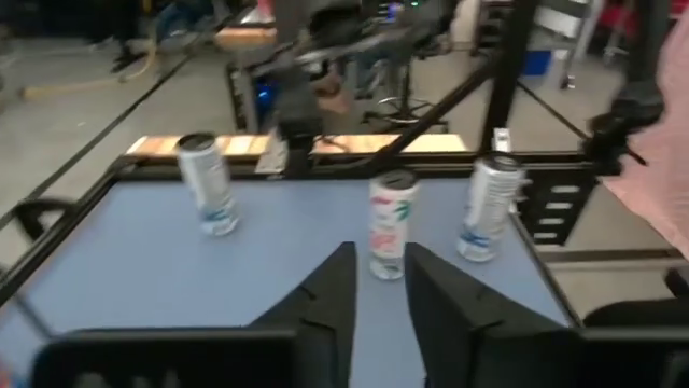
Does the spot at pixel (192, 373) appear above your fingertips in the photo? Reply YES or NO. NO
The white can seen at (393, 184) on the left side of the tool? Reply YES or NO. NO
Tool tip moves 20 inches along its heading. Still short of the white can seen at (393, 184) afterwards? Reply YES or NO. NO
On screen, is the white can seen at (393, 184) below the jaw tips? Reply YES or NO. NO
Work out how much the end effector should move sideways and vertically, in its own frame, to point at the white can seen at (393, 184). 1.7 inches to the right, 2.8 inches down
